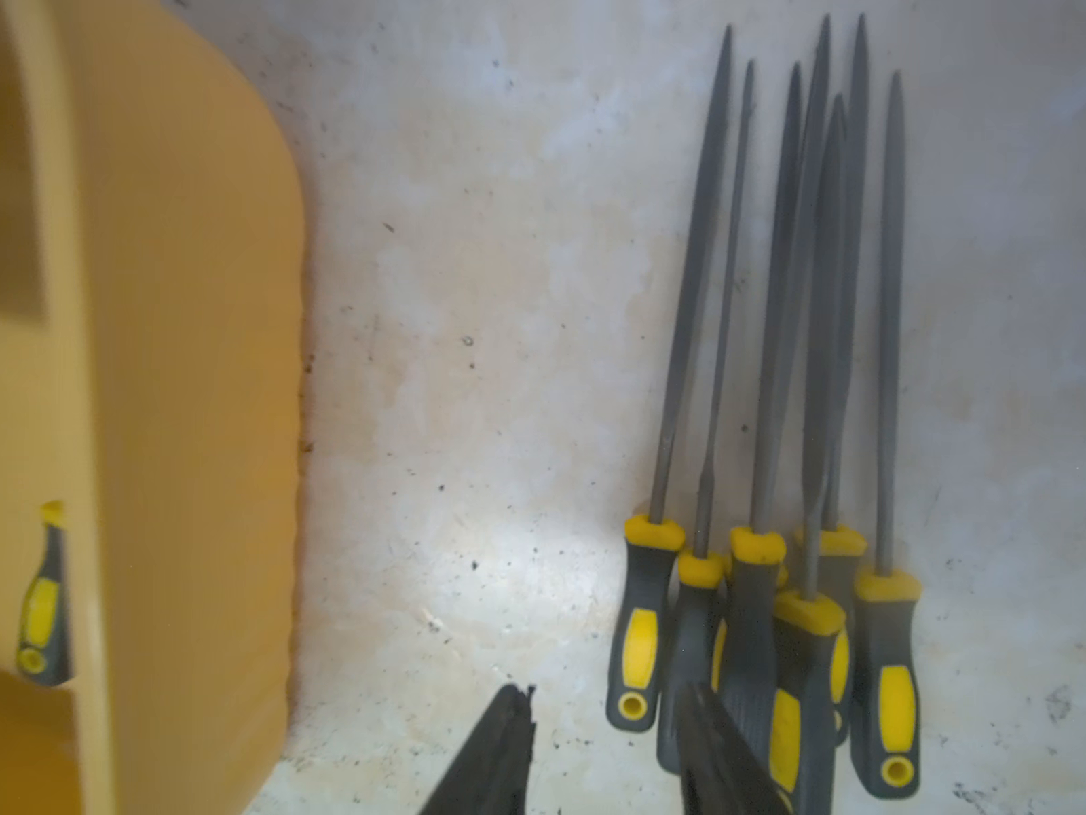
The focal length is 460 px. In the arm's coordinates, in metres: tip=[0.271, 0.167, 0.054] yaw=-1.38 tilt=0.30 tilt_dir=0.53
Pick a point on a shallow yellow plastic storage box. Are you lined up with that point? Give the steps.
Shallow yellow plastic storage box: at (134, 208)
Where the gripper would land: (621, 599)
Error right in the image: about -0.077 m
Error up in the image: about 0.085 m
Image right, in the arm's axes = (cos(yaw), sin(yaw)) = (cos(-1.38), sin(-1.38)) = (0.190, -0.982)
Image up, in the arm's axes = (-sin(yaw), cos(yaw)) = (0.982, 0.190)
Move = error right * image right + error up * image up = -0.077 * (0.190, -0.982) + 0.085 * (0.982, 0.190) = (0.069, 0.092) m
Target = tip + move = (0.271, 0.167) + (0.069, 0.092) = (0.340, 0.259) m
Length of the move = sqrt(0.069^2 + 0.092^2) = 0.115 m
Lined up (within 0.02 m)? 0.115 >= 0.02, so no
